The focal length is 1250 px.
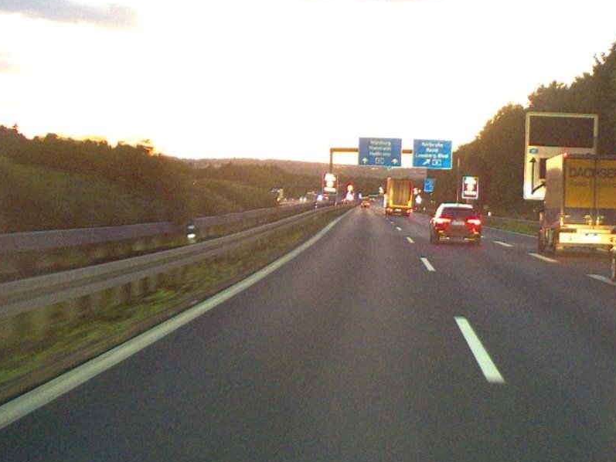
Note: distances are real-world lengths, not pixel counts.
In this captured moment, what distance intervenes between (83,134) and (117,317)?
4.80 metres

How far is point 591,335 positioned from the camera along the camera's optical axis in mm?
14973

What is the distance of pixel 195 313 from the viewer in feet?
57.7

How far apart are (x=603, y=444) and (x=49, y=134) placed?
15516 mm

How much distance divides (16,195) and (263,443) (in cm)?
813

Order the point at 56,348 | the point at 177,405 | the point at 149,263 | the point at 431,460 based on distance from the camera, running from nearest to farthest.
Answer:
the point at 431,460
the point at 177,405
the point at 56,348
the point at 149,263

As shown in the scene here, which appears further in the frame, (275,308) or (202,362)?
(275,308)

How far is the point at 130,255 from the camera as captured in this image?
20.0m

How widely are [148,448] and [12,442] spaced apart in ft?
2.89

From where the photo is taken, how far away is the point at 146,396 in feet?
33.4

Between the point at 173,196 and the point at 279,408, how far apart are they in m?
12.8

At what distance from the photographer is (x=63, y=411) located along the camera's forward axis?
9.49 meters

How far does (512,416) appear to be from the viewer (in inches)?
360

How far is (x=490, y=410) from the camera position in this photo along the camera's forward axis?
951 cm

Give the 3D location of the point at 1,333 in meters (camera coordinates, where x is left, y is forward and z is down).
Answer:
(3.33, 14.00, 1.06)

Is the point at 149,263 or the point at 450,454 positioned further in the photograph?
the point at 149,263

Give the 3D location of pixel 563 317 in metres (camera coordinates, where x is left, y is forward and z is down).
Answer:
(-3.61, 17.40, 1.16)

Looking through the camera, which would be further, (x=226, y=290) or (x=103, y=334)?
(x=226, y=290)

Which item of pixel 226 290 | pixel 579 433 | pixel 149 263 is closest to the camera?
pixel 579 433

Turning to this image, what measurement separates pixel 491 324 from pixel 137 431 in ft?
27.2

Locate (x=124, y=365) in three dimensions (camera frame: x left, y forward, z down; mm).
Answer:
(1751, 12220, 1222)

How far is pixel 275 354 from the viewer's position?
510 inches

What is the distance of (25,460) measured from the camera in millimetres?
7640
